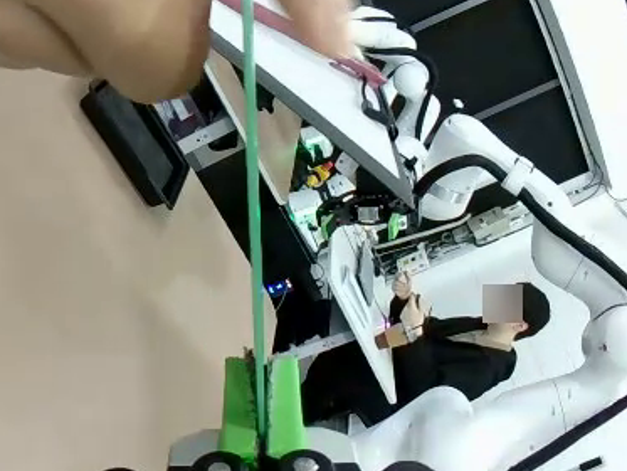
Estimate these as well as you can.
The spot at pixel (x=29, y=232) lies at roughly 20.0 in from the camera.
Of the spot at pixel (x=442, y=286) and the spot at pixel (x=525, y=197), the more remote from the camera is the spot at pixel (x=442, y=286).
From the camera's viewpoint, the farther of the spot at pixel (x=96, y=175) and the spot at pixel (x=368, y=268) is the spot at pixel (x=368, y=268).
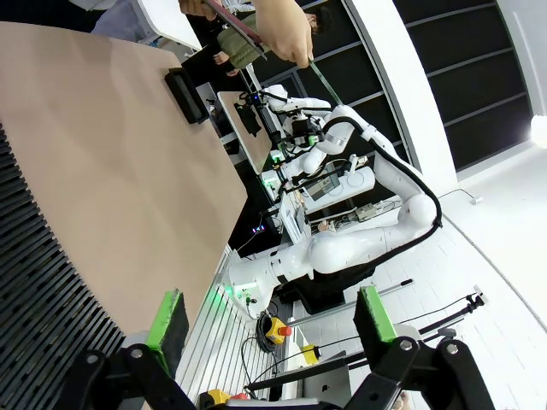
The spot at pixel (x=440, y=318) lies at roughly 107.7 in from the camera.
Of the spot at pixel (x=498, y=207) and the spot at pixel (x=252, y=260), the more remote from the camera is the spot at pixel (x=498, y=207).
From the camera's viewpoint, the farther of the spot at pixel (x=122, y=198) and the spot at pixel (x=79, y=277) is the spot at pixel (x=122, y=198).
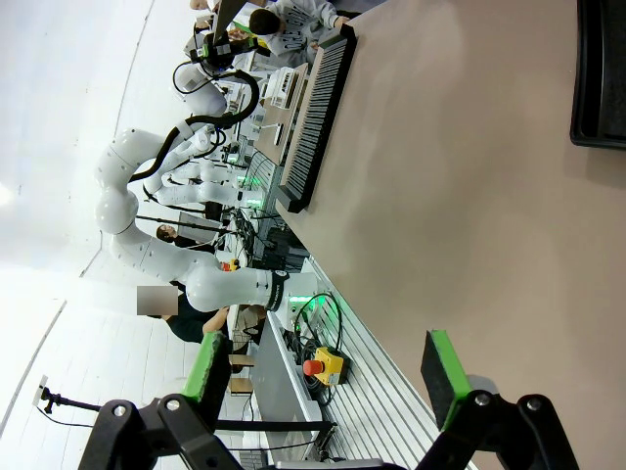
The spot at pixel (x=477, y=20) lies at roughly 14.6 in from the camera.
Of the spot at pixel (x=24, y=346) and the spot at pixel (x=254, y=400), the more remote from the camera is the spot at pixel (x=24, y=346).
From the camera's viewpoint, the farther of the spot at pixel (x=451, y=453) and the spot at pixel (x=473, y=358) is the spot at pixel (x=473, y=358).
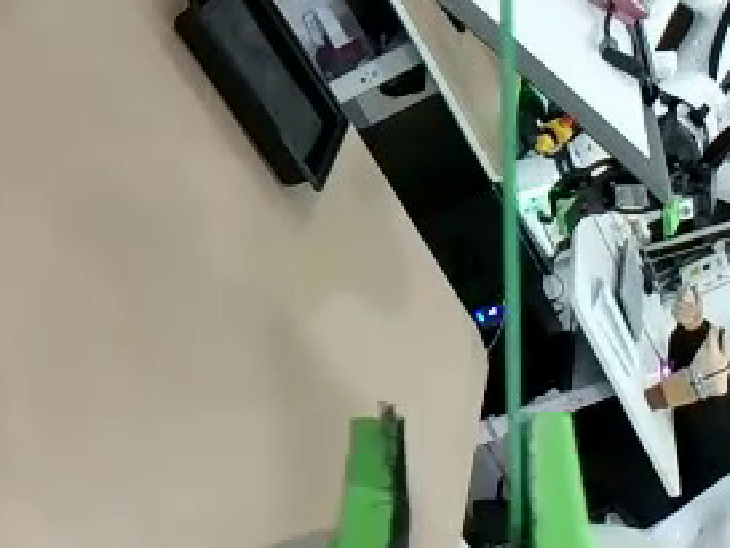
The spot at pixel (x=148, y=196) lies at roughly 24.0 in from the camera.
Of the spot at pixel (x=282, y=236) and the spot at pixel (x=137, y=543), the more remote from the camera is the spot at pixel (x=282, y=236).
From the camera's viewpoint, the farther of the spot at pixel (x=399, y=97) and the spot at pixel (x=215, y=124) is the spot at pixel (x=399, y=97).
